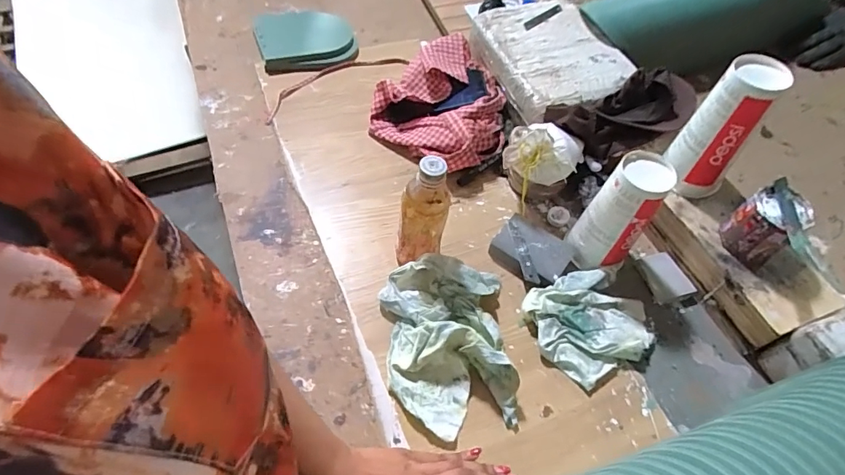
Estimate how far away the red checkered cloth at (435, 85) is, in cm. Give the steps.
Endpoints: (452, 33), (451, 172)
Real span ≈ 22.6 cm
Span in pixels = √((452 − 451)² + (172 − 33)²) = 139 px
Focal length ≈ 460 px
Distance from the camera = focal length × real span / span in pixels = 460 × 22.6 / 139 = 74.8 cm
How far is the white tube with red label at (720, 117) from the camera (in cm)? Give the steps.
Endpoints: (774, 58), (677, 193)
Real span ≈ 20.8 cm
Span in pixels = √((774 − 677)² + (193 − 58)²) = 166 px
Distance from the camera = focal length × real span / span in pixels = 460 × 20.8 / 166 = 57.6 cm
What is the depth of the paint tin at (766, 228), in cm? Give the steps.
Endpoints: (729, 253), (802, 196)
Real span ≈ 11.2 cm
Span in pixels = √((802 − 729)² + (253 − 196)²) = 93 px
Distance from the camera = focal length × real span / span in pixels = 460 × 11.2 / 93 = 55.4 cm
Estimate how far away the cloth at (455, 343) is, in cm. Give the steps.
Endpoints: (448, 255), (448, 443)
Real span ≈ 21.5 cm
Span in pixels = 443 − 255 = 188 px
Distance from the camera = focal length × real span / span in pixels = 460 × 21.5 / 188 = 52.6 cm
